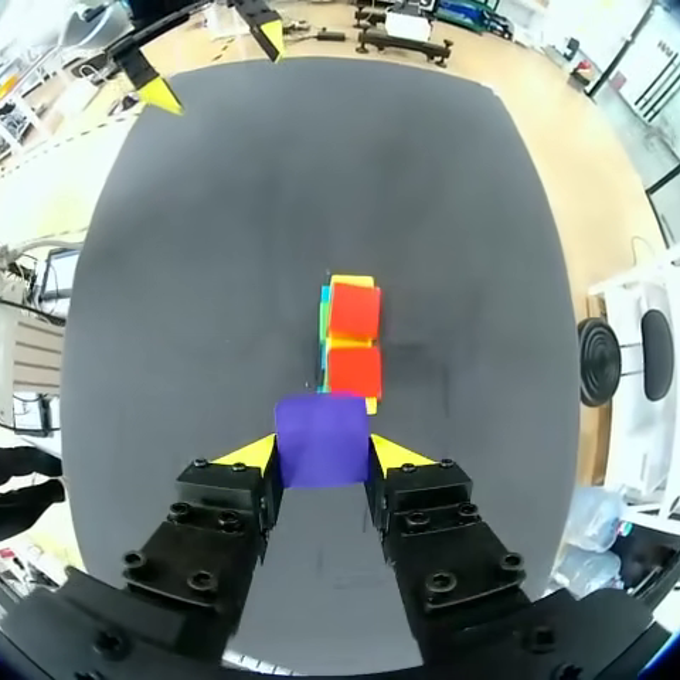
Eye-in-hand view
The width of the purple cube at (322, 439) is 33 mm.
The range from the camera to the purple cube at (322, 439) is 102 mm.
